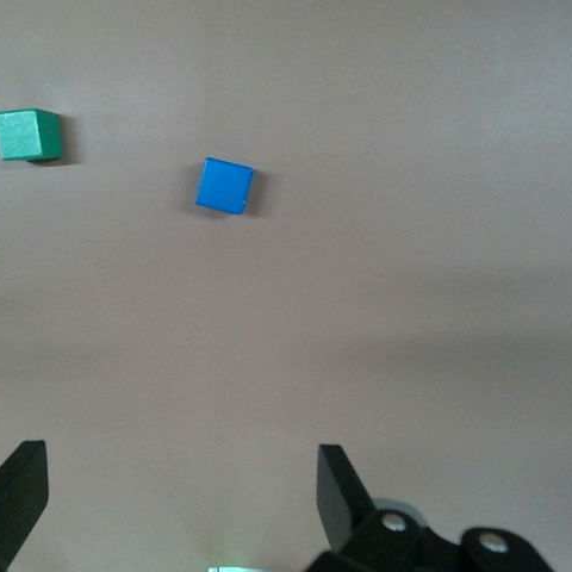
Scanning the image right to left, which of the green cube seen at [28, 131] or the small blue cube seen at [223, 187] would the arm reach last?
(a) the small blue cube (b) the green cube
b
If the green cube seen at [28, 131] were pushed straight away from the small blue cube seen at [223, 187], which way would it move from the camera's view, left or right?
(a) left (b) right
a
